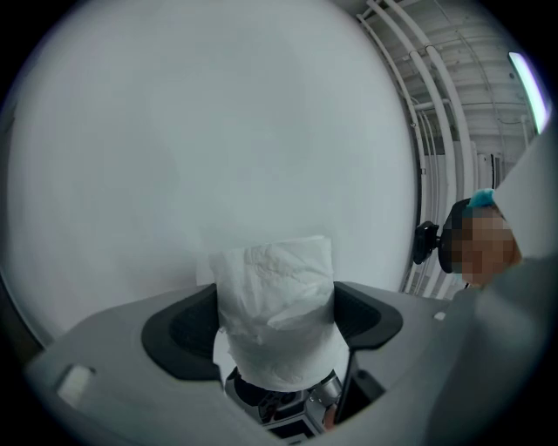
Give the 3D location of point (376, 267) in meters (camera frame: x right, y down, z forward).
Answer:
(0.462, 0.232, 0.529)

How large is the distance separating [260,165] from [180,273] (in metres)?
0.232

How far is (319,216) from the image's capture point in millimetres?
302

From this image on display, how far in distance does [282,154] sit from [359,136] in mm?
315

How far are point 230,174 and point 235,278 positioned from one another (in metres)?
0.170

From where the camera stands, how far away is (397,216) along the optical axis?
0.584 m

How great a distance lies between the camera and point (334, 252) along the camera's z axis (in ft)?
1.148

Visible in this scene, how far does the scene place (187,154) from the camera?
0.165 metres

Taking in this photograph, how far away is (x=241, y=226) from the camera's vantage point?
222 mm

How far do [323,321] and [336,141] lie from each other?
0.376 m

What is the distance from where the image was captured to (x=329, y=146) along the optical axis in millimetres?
291

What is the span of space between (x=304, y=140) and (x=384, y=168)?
0.435 meters

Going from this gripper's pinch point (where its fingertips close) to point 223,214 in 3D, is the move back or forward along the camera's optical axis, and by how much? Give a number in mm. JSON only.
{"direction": "forward", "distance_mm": 95}

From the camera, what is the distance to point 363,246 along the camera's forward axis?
42.7cm

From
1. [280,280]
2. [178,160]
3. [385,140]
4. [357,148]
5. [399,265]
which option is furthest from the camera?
[399,265]

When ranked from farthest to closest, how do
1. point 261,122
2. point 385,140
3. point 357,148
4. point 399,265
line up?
1. point 399,265
2. point 385,140
3. point 357,148
4. point 261,122

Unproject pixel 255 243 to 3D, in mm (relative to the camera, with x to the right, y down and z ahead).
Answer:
(-44, 44, 238)

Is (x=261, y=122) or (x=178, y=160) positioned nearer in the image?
(x=178, y=160)

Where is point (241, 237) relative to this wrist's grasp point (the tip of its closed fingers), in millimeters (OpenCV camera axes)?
(-74, -22, 115)

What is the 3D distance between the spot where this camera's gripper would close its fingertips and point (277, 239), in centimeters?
15.0

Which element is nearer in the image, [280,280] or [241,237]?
[280,280]

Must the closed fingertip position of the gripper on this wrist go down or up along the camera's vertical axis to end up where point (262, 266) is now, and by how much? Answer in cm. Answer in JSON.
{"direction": "up", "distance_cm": 2.1}

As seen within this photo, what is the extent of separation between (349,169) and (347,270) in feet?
1.061

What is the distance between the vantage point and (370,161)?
15.40 inches

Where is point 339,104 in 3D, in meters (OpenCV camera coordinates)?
(0.177, -0.340, 0.296)

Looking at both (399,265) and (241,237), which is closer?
(241,237)

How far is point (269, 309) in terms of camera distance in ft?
0.269
